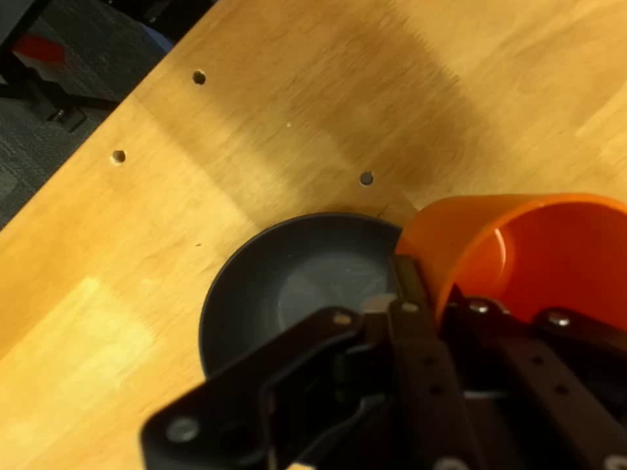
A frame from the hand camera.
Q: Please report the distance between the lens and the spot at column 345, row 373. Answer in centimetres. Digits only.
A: 11.9
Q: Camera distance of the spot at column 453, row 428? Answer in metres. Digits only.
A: 0.075
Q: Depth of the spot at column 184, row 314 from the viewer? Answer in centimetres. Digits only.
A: 37.0
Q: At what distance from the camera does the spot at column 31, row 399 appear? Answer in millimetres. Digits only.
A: 405
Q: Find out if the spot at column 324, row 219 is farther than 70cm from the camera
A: No.
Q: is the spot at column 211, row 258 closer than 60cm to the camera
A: Yes.
